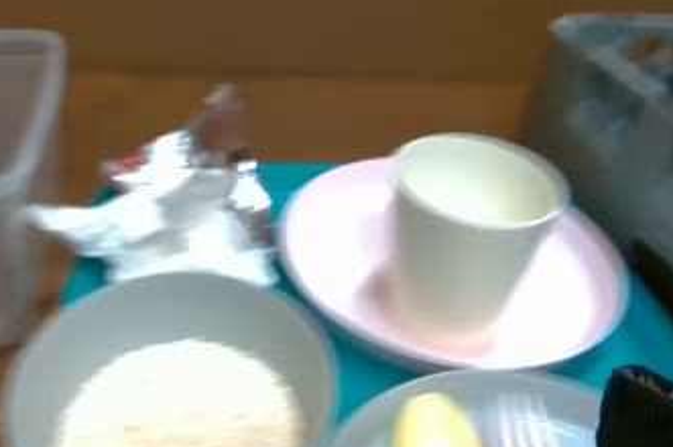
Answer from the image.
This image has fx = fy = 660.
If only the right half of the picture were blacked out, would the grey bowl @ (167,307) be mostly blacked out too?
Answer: no
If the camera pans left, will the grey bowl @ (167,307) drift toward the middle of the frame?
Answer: yes
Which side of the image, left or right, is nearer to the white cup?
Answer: right
